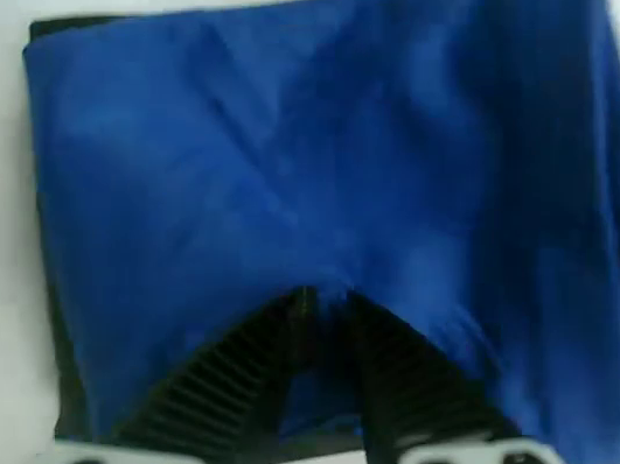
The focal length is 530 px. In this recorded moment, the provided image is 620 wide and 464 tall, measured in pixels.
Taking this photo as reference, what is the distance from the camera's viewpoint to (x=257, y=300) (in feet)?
0.490

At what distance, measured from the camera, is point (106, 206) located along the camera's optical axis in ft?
0.513

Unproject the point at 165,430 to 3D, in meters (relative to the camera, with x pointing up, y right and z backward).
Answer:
(-0.032, -0.023, -0.087)

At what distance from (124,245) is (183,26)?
0.240ft

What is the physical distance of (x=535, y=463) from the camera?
0.076 m

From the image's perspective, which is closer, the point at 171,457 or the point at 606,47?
the point at 171,457

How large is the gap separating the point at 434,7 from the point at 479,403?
0.133 metres

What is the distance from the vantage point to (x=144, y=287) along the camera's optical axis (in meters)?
0.155

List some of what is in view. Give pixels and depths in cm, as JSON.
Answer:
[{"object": "blue shirt", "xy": [312, 148], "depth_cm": 17.6}, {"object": "black shirt", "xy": [64, 381], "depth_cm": 18.5}]

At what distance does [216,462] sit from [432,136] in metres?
0.123

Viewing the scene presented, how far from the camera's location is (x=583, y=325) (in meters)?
0.161

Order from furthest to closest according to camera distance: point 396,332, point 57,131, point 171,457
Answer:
point 57,131 → point 396,332 → point 171,457

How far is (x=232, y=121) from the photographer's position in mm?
172

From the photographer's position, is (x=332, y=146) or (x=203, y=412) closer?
(x=203, y=412)

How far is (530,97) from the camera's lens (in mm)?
163

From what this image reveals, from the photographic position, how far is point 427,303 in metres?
0.167

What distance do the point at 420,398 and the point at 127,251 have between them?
0.324ft

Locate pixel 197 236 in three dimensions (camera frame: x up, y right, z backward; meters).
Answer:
(-0.001, -0.032, -0.155)
